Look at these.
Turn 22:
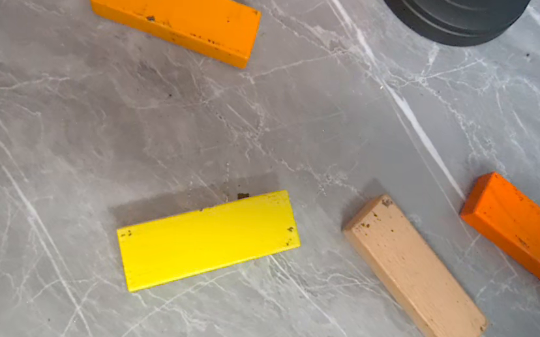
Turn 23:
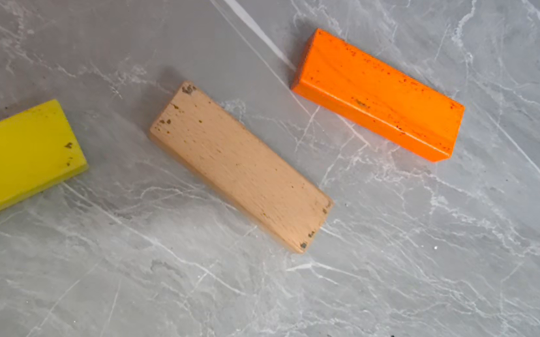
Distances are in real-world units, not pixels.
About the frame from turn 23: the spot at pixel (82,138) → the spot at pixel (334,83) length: 123 mm
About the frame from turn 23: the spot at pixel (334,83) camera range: 223 mm
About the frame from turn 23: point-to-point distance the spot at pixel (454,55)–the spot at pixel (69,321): 242 mm
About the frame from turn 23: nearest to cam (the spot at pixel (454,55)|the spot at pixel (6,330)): the spot at pixel (6,330)
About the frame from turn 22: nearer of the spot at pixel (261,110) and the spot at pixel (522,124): the spot at pixel (261,110)
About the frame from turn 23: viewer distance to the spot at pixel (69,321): 183 mm
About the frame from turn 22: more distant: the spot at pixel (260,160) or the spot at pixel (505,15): the spot at pixel (505,15)
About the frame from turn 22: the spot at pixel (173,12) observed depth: 238 mm
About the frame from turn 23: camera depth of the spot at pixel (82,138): 198 mm
